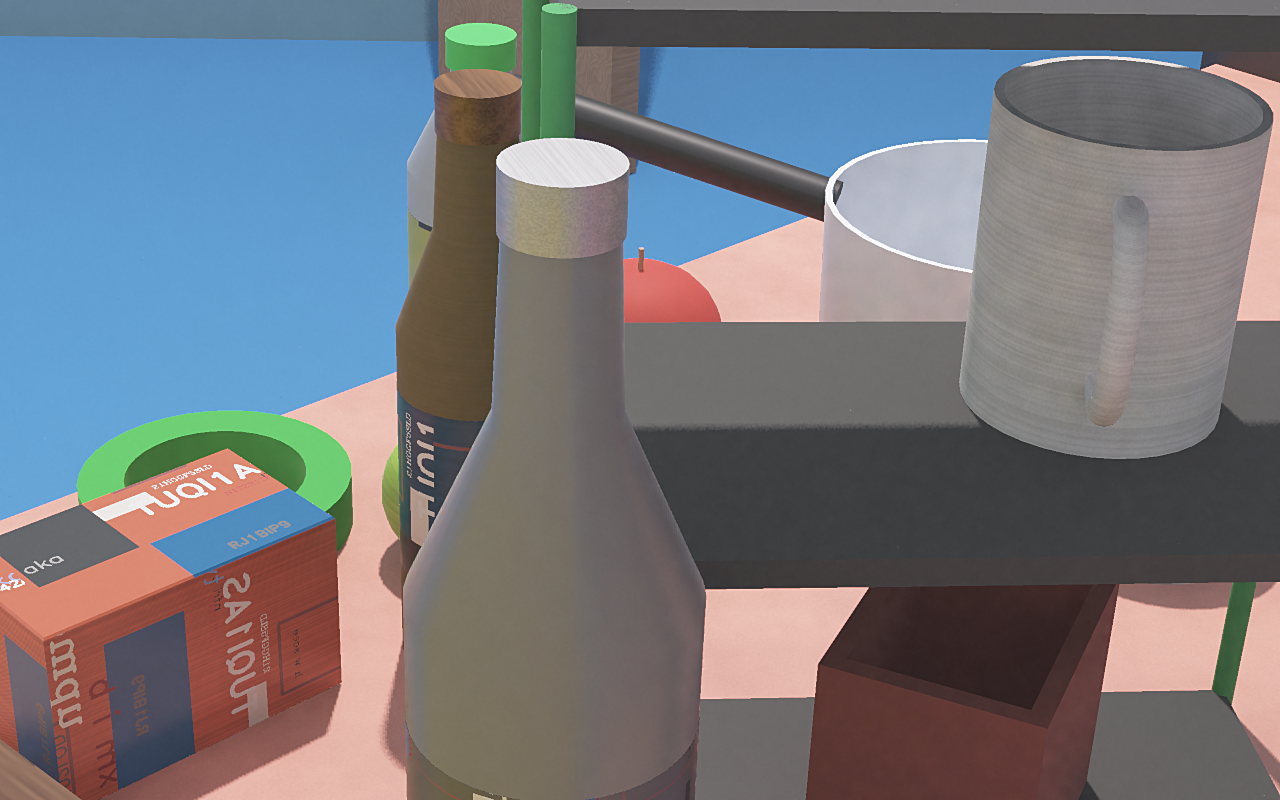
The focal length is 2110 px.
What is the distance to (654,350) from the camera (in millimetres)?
695

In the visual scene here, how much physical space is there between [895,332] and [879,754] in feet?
0.470

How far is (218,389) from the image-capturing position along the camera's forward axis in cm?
231.8

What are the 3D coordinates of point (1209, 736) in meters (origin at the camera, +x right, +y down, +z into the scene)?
(0.210, 0.124, 0.780)

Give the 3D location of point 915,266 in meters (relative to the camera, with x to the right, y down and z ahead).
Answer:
(0.123, -0.060, 0.943)

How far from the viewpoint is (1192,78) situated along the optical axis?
2.156ft

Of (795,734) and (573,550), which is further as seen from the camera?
(795,734)

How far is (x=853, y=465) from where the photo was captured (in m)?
0.632

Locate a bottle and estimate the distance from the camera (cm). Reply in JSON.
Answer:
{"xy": [555, 534], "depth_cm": 49.3}

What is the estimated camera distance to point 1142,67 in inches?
26.12

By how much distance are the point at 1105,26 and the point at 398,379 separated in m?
0.333

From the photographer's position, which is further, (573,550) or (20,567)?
(20,567)

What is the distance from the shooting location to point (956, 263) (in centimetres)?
110.5

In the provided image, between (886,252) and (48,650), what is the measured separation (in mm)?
425

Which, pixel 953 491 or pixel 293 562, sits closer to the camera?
pixel 953 491

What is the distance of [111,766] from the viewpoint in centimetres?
73.8

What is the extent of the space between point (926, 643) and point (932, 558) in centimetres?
16.9

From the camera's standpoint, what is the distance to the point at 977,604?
2.408 ft
